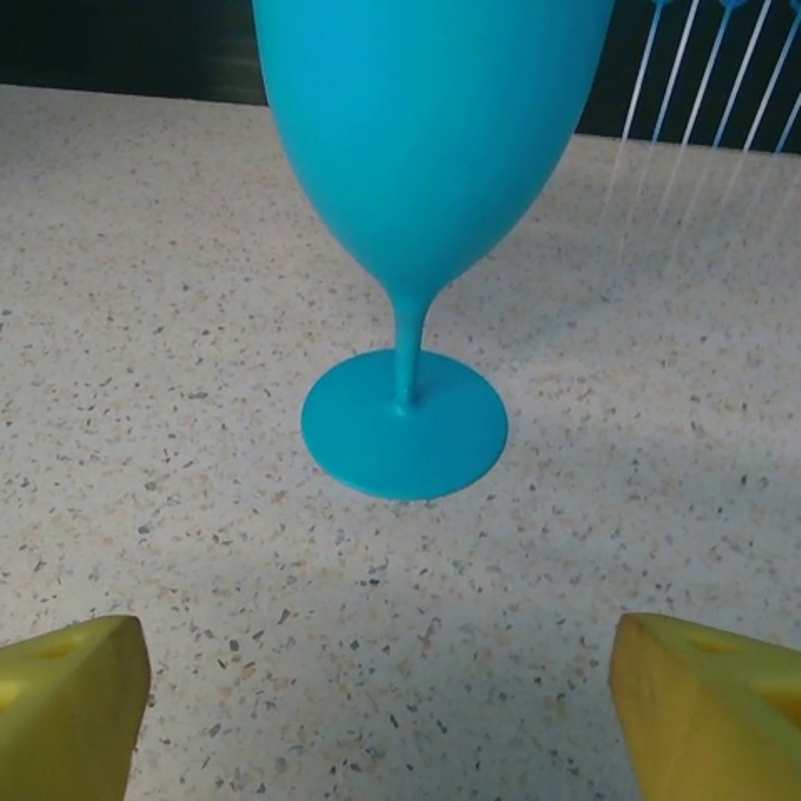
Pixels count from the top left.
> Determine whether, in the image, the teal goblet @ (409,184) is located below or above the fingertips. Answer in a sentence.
In the image, the teal goblet @ (409,184) is above the fingertips.
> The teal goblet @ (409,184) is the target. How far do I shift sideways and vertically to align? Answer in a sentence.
I'd say 0.7 cm right and 5.3 cm up.
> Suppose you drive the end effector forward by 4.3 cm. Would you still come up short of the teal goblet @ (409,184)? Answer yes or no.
yes
